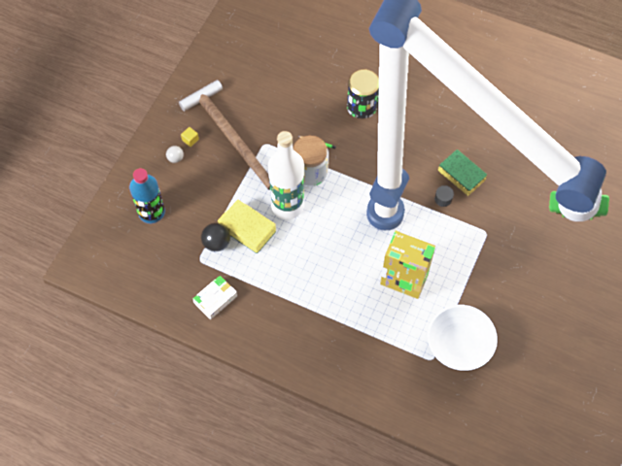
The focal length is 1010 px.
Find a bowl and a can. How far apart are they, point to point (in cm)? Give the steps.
Bowl: at (462, 337), depth ≈ 220.4 cm
Can: at (362, 93), depth ≈ 236.1 cm
Gap across the image ≈ 59.4 cm
Depth gap = 236.1 − 220.4 = 15.7 cm
Straight-line distance = √(gap across the image² + depth gap²) = √(59.4² + 15.7²) = 61.4 cm
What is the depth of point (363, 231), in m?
2.323
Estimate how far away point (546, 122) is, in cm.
245.3
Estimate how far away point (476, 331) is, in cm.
220.4
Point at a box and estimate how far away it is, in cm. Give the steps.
Pixel: (215, 297)
Edges: (201, 309), (229, 285)
Apparent size = √((229 − 201)² + (309 − 285)²) = 37 px
True size ≈ 8.2 cm
Depth = focal length × true size / apparent size = 1010 × 8.2 / 37 = 223.8 cm
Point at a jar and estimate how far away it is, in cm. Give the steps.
Pixel: (313, 159)
Edges: (305, 136), (321, 183)
Apparent size = √((321 − 305)² + (183 − 136)²) = 50 px
True size ≈ 11.8 cm
Depth = focal length × true size / apparent size = 1010 × 11.8 / 50 = 238.4 cm
